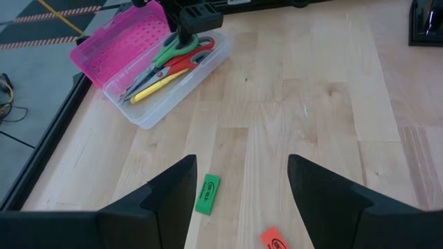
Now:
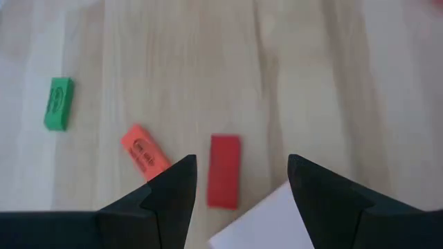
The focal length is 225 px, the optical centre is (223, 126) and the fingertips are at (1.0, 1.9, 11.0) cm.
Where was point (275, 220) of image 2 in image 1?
out of view
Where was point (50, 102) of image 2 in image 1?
[203, 191]
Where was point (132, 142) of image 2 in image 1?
[270, 241]
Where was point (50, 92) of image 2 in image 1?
[203, 183]
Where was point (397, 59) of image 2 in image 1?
out of view
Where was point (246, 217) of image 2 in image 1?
out of view
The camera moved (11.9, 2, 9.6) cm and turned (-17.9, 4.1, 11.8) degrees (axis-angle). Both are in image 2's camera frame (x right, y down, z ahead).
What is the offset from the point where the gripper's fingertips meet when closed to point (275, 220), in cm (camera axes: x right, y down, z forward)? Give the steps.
Match in image 1: out of view, so can't triangulate
Depth by eye ≈ 13.0 cm
Right of the camera = (x - centre x) * depth / focal length = (275 - 223) * 13.0 / 225 = 3.0 cm
Down from the camera = (y - centre y) * depth / focal length = (220 - 126) * 13.0 / 225 = 5.4 cm
Offset = (right, down, depth) - fingertips = (3.0, 5.4, 13.0) - (1.0, 1.9, 11.0) = (2.0, 3.5, 2.0) cm
If I closed now, would that point be between the fingertips? no
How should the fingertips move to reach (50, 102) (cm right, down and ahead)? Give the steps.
Match in image 1: (203, 191)
Lens distortion: small
Without the rotation = (203, 191) rotated by (17.9, -4.1, -11.8) degrees = (194, 124)
Disparity in x = 194 - 50 = 144 px
Pixels from centre = 194 - 223 = -29 px
Depth = (focal length * move right - pixels from centre * move ahead) / disparity = (225 * 11.9 - (-29) * 9.6) / 144 = (2677.5 - (-278.4)) / 144 = 2955.9 / 144 = 20.5 cm
Right of the camera ≈ -15.9 cm
Down from the camera ≈ -2.2 cm
Offset = (right, down, depth) - fingertips = (-15.9, -2.2, 20.5) - (1.0, 1.9, 11.0) = (-16.9, -4.1, 9.5) cm
If I closed now, would that point be between the fingertips? no
